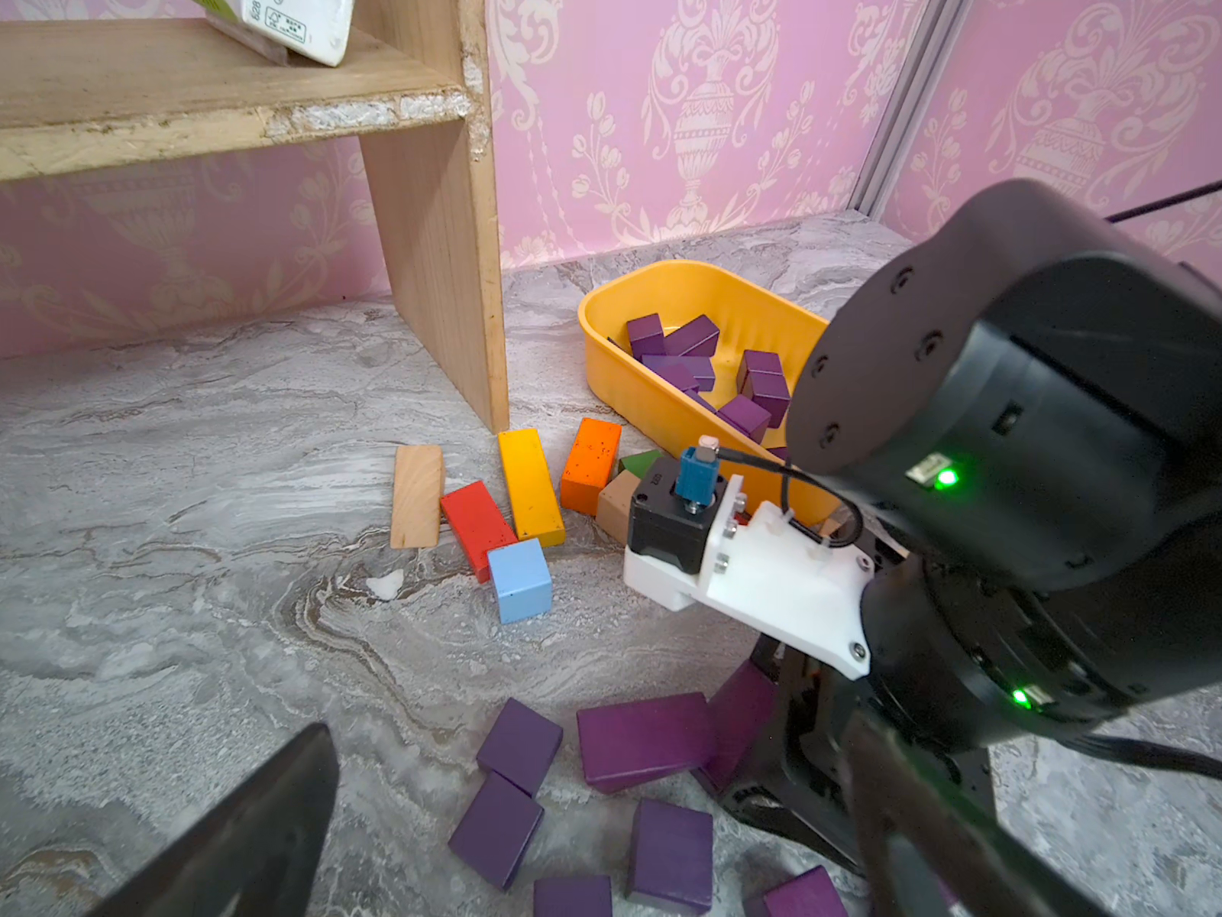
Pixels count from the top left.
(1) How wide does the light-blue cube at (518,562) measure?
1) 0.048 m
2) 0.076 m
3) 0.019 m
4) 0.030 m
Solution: 4
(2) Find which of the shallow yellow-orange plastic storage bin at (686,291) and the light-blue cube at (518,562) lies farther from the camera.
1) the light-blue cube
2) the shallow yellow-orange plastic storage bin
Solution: 2
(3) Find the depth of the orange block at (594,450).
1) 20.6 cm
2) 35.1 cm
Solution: 2
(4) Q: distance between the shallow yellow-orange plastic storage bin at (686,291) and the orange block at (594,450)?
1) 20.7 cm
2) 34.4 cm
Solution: 1
